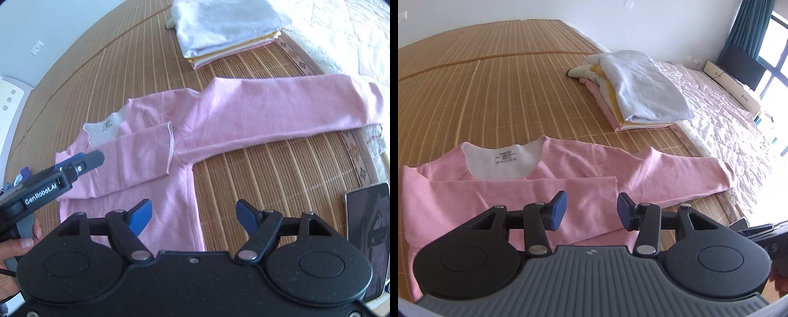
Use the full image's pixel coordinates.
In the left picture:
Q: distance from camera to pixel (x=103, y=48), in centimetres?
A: approximately 58.6 cm
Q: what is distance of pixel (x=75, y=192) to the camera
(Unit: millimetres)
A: approximately 337 mm
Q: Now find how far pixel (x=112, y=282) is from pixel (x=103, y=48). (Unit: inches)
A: approximately 32.3 in
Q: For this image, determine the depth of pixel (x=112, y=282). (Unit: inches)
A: approximately 1.6 in
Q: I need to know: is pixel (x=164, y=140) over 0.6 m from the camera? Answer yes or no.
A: no
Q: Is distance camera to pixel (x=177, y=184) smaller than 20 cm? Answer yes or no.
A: no
